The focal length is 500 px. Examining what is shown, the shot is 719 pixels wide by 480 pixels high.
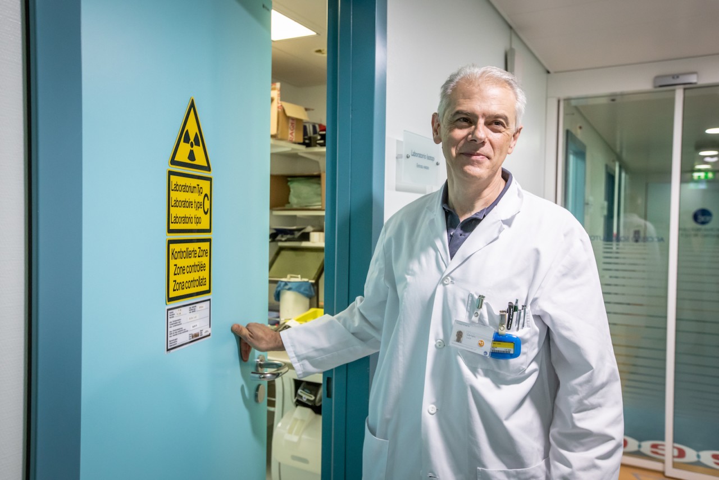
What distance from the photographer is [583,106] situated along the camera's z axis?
347cm

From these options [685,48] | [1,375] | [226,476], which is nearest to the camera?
[1,375]

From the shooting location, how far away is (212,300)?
1.24 meters

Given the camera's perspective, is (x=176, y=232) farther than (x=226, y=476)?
No

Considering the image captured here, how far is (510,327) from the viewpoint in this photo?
116 cm

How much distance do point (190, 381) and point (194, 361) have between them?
5 cm

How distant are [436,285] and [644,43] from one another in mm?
2447

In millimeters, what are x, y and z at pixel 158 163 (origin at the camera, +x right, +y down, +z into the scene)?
(-409, -156, 1008)

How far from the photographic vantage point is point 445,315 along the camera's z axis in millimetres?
1211

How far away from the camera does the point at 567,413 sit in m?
1.17

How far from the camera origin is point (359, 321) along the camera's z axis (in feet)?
4.58

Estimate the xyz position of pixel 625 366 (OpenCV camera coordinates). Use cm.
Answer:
(182, 87, 339)

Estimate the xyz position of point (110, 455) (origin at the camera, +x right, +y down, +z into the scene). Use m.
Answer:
(-0.46, 0.40, 0.92)

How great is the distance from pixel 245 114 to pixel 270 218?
247 centimetres

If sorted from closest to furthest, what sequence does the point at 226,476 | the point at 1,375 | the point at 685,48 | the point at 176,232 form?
the point at 1,375, the point at 176,232, the point at 226,476, the point at 685,48

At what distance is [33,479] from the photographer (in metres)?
0.82

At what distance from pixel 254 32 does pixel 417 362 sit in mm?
982

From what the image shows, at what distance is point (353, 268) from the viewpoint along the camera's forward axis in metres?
1.50

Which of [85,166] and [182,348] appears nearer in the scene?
[85,166]

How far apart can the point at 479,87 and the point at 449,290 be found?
0.51 metres

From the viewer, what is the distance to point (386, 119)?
1.49 m

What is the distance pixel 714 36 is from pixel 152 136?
3.00 meters

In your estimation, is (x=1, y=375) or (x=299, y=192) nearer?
(x=1, y=375)
